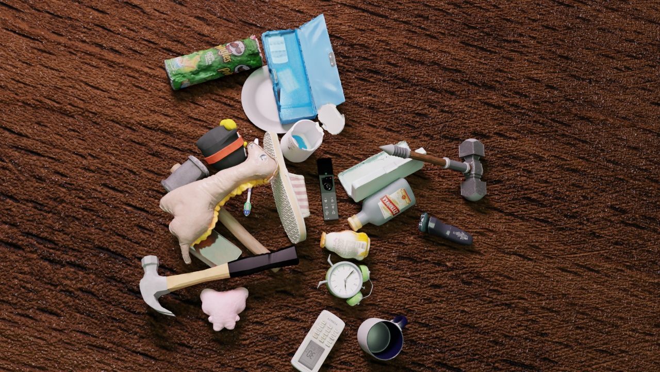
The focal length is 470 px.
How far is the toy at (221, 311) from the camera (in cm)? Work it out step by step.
Opposite edges: (200, 295), (248, 295)
True size across the line of sight ≈ 10.2 cm
Size in pixels = 248 - 200 = 48 px
Depth = focal length · true size / size in pixels = 470 · 10.2 / 48 = 99.9 cm
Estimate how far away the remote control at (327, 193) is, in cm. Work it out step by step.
Opposite edges: (323, 158), (330, 220)
True size across the line of sight ≈ 14.8 cm
Size in pixels = √((330 - 323)² + (220 - 158)²) = 62 px
Depth = focal length · true size / size in pixels = 470 · 14.8 / 62 = 112.2 cm
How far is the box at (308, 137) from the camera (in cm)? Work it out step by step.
Opposite edges: (283, 154), (338, 111)
True size across the line of sight ≈ 15.9 cm
Size in pixels = √((338 - 283)² + (154 - 111)²) = 70 px
Depth = focal length · true size / size in pixels = 470 · 15.9 / 70 = 106.8 cm
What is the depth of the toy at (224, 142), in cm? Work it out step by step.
Opposite edges: (212, 128), (234, 166)
True size across the line of sight ≈ 9.7 cm
Size in pixels = √((234 - 212)² + (166 - 128)²) = 44 px
Depth = focal length · true size / size in pixels = 470 · 9.7 / 44 = 103.6 cm
